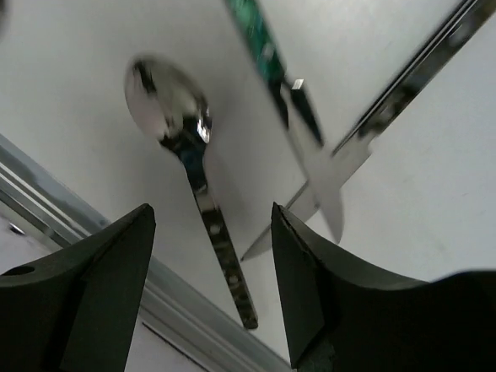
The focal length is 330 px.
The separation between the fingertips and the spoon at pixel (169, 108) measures 72 millimetres.
